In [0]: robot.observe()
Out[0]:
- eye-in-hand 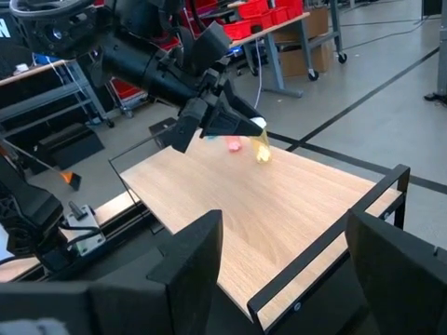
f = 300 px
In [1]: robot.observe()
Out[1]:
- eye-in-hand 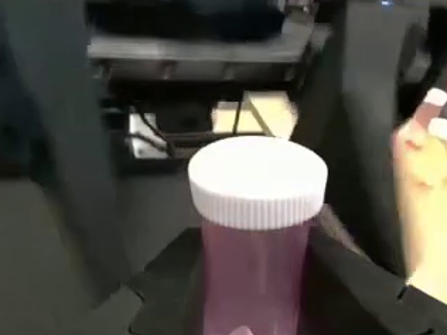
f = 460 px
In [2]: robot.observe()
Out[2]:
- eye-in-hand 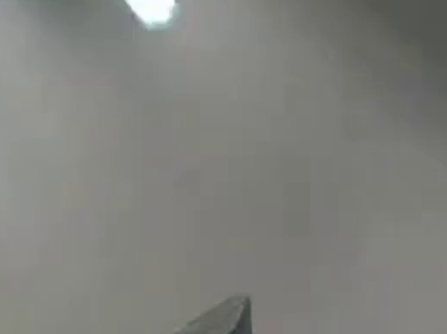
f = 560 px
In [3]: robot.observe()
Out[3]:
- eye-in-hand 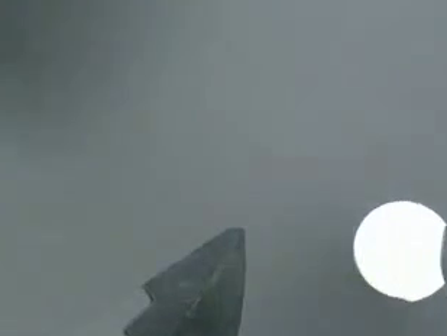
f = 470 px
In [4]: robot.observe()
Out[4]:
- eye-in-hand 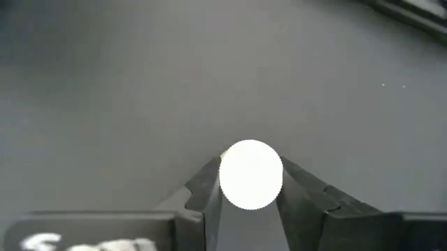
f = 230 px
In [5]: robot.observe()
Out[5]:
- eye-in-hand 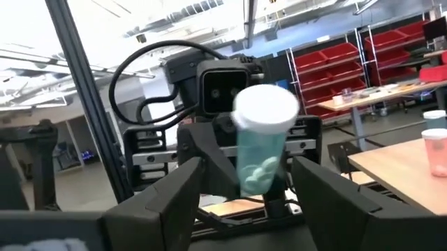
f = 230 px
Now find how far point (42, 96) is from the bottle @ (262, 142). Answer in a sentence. The segment joining the bottle @ (262, 142) and point (42, 96) has a length of 517 cm.
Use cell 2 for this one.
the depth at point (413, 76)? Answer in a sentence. Seen from the camera, point (413, 76) lies at a depth of 34 cm.
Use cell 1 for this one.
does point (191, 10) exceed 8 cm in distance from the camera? yep
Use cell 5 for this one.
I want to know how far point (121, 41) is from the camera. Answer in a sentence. As far as I can tell, point (121, 41) is 398 cm from the camera.
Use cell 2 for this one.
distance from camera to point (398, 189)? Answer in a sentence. Point (398, 189) sits 31 cm from the camera.
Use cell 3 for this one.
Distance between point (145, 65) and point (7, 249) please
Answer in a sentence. In the real scene, point (145, 65) and point (7, 249) are separated by 10 cm, point to point.
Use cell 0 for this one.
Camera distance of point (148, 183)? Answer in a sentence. From the lens, point (148, 183) is about 48 cm away.
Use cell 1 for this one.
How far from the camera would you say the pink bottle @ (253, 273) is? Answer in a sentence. The picture puts the pink bottle @ (253, 273) at a depth of 9 cm.
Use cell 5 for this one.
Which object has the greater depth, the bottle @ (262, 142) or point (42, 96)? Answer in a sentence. Depth comparison of the bottle @ (262, 142) and point (42, 96): the farther is point (42, 96).
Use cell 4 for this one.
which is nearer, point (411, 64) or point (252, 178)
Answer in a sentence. Of point (411, 64) and point (252, 178), the one in front from the camera's view is point (252, 178).
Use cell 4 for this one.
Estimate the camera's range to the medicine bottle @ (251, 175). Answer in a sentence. In camera coordinates, the medicine bottle @ (251, 175) has a depth of 9 cm.
